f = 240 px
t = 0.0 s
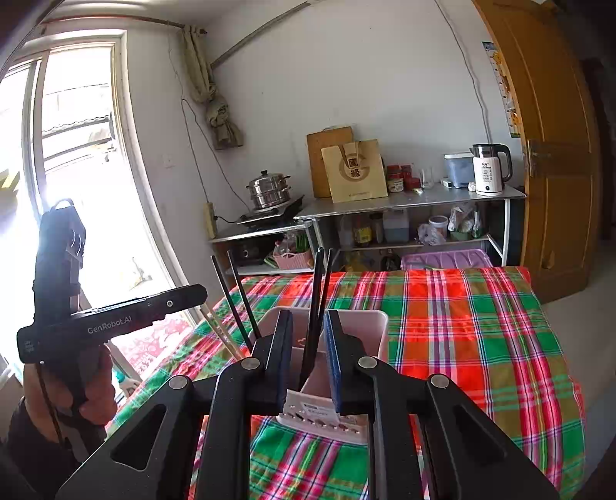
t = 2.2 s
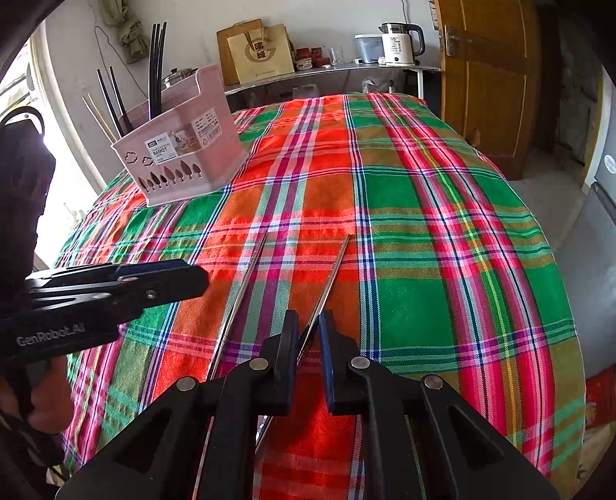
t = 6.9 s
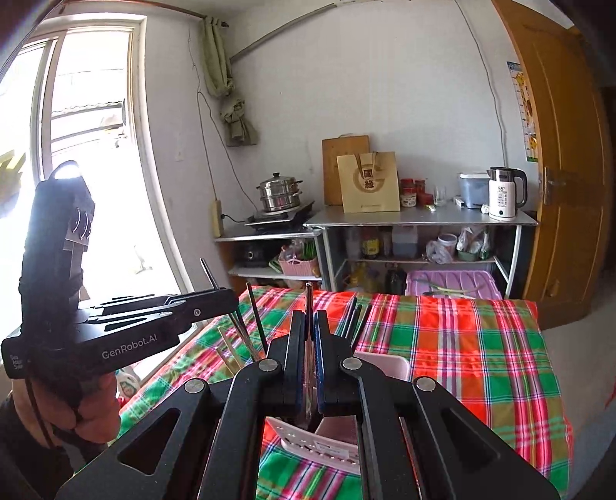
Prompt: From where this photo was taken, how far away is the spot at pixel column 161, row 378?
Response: Approx. 0.39 meters.

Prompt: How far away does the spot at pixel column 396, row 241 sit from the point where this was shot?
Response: Approx. 1.36 meters.

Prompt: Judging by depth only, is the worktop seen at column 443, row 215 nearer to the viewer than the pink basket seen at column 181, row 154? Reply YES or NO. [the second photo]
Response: YES.

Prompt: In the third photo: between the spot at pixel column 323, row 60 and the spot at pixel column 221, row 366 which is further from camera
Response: The spot at pixel column 323, row 60.

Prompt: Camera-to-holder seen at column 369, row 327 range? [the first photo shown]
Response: Approx. 0.25 meters.

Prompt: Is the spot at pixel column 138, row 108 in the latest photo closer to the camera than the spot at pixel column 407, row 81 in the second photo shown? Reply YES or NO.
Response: YES.

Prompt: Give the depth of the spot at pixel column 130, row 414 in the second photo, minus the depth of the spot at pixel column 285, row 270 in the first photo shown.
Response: -1.30 meters.

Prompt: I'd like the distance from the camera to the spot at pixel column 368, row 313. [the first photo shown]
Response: Approx. 0.24 meters.

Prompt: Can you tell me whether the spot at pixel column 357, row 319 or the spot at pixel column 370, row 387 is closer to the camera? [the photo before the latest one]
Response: The spot at pixel column 370, row 387.

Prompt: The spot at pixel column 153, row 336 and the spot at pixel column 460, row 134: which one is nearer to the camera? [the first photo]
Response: The spot at pixel column 460, row 134.

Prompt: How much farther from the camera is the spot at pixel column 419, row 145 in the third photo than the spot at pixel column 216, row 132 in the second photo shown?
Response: 0.96 meters.

